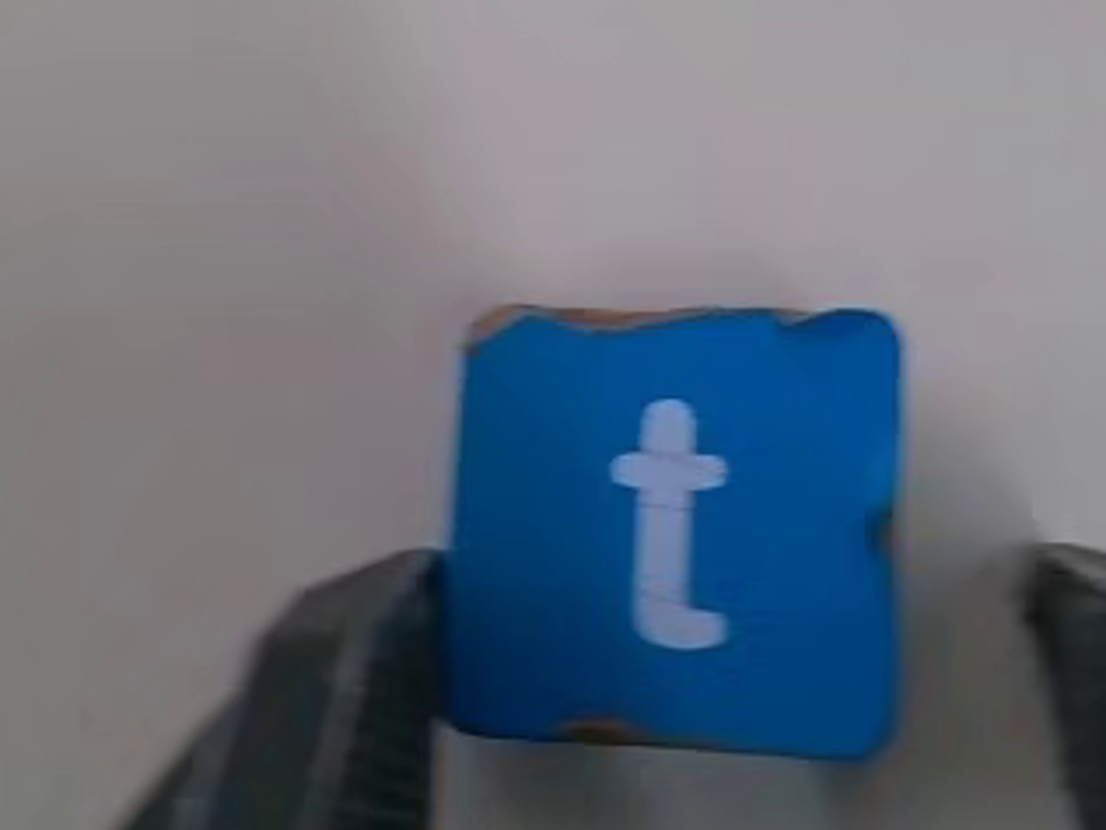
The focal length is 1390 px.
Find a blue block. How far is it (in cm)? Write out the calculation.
Position in the image: (673, 509)
Opposite edges: (453, 531), (891, 536)
Size in pixels = √((891 - 453)² + (536 - 531)²) = 438 px
Real size ≈ 3.0 cm
Distance = focal length × real size / size in pixels = 1390 × 3.0 / 438 = 9.5 cm
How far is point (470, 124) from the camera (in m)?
0.108
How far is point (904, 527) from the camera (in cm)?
10.1
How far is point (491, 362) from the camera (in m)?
0.099
